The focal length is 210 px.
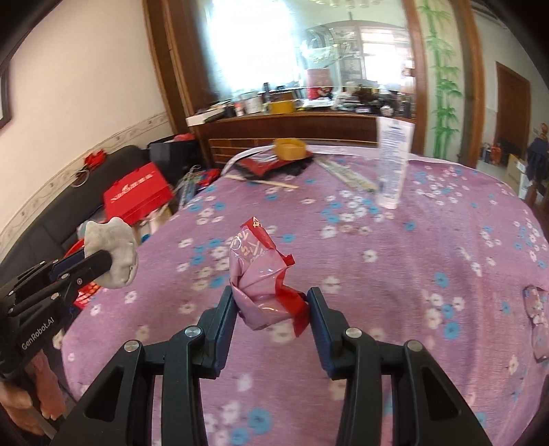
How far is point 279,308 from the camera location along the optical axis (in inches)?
3.97

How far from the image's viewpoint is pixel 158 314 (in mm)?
247

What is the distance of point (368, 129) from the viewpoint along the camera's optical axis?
638 millimetres

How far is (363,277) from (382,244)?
0.224ft

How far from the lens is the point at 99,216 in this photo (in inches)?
33.51

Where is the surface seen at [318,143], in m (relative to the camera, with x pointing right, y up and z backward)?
(0.176, 0.349, -0.715)

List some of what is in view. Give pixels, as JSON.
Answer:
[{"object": "clear wrapper", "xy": [538, 319]}]

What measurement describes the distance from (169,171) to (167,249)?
938 millimetres

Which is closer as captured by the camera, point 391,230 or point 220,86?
point 391,230

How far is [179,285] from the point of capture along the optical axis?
0.282 metres

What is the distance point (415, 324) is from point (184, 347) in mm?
229

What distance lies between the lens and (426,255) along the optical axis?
24.5 cm

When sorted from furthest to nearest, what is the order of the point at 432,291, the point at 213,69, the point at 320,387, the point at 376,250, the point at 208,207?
1. the point at 213,69
2. the point at 208,207
3. the point at 376,250
4. the point at 432,291
5. the point at 320,387

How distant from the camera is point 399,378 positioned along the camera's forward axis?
0.054 meters

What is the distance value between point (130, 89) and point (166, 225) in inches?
58.62

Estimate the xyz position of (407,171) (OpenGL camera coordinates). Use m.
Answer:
(0.344, 0.167, -0.432)

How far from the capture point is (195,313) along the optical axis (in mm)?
243

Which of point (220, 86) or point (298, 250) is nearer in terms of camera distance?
point (298, 250)
